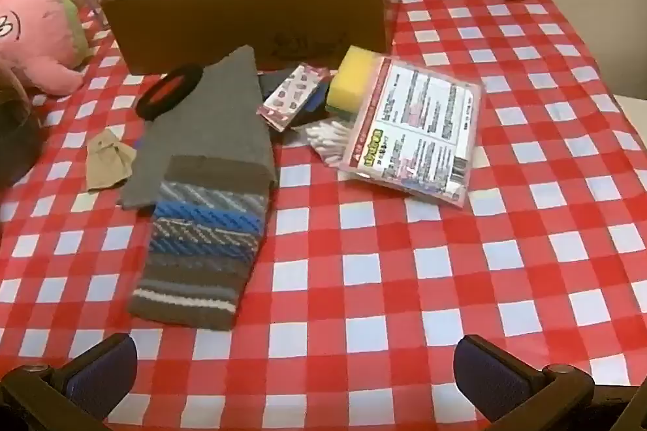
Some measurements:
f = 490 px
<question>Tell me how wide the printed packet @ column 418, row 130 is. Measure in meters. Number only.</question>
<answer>0.105</answer>
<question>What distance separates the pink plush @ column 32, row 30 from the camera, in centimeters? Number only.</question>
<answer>55.6</answer>
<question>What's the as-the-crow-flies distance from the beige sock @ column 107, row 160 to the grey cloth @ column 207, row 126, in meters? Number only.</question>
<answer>0.116</answer>
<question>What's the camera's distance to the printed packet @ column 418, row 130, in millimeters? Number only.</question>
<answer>406</answer>
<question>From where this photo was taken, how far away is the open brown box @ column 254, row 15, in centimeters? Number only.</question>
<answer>50.6</answer>
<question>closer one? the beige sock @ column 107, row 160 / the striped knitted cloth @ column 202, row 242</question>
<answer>striped knitted cloth</answer>
